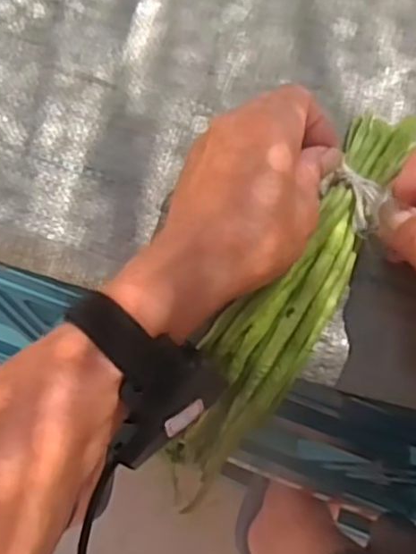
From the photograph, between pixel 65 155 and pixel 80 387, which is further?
pixel 65 155

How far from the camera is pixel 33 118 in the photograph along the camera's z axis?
1.331 ft

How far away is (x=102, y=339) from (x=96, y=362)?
0.010 meters

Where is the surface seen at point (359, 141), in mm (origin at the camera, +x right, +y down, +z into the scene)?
(95, -87, 418)

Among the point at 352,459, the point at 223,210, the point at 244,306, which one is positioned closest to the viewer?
the point at 223,210

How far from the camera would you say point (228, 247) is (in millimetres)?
313

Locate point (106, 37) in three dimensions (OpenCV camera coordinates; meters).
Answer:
(-0.072, -0.174, 0.444)

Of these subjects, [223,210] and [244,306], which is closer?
[223,210]

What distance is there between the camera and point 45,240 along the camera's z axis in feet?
1.212

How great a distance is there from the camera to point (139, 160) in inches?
15.92

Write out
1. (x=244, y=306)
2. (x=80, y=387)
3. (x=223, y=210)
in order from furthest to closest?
1. (x=244, y=306)
2. (x=223, y=210)
3. (x=80, y=387)

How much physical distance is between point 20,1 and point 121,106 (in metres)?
0.123

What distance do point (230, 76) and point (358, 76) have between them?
0.093 meters

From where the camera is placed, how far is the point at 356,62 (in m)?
0.469

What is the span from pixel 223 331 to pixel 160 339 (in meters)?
0.076

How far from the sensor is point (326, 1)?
1.572 ft

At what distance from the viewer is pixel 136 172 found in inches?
15.75

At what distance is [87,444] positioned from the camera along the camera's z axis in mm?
301

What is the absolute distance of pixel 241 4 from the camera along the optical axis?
18.67 inches

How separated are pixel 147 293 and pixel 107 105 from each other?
17.0 centimetres

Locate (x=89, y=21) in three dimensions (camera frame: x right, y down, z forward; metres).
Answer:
(-0.086, -0.188, 0.447)

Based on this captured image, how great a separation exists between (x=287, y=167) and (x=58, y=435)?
0.170m

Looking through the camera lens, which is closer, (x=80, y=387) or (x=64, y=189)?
(x=80, y=387)
